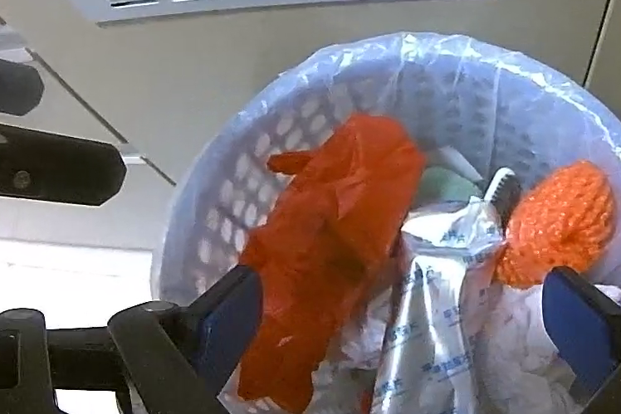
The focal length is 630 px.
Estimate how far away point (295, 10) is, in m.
0.310
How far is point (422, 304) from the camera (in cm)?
29.0
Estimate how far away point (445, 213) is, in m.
0.301
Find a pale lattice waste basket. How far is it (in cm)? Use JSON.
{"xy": [428, 45], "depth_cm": 31.0}
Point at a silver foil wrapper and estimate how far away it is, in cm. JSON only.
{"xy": [428, 342], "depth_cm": 28.6}
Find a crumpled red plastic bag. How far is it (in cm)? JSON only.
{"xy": [330, 218], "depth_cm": 28.9}
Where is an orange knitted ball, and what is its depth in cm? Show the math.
Position in the image: (561, 218)
Opposite edges: (532, 287), (591, 163)
Span in pixels = sqrt((591 - 532)^2 + (287 - 163)^2) = 137 px
Actual span: about 6.5 cm
Depth = focal length * actual span / span in pixels = 630 * 6.5 / 137 = 29.9 cm
